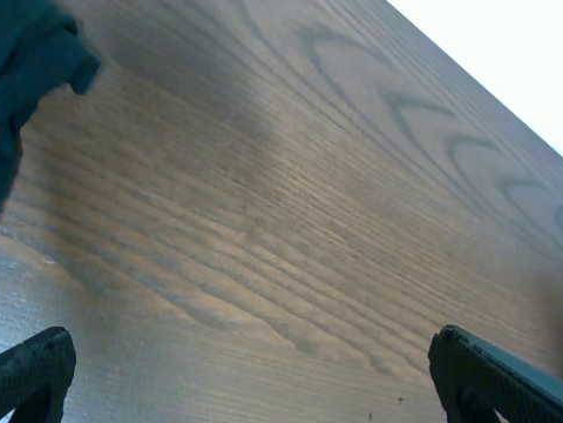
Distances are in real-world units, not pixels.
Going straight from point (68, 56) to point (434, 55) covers 37.4 centimetres.
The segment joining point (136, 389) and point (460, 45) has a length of 44.5 centimetres.
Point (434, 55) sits 42.8 centimetres from the camera.
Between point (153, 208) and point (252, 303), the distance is 9.9 centimetres.
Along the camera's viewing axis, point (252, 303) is 27.8 centimetres out.
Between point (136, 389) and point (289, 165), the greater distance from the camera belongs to point (289, 165).
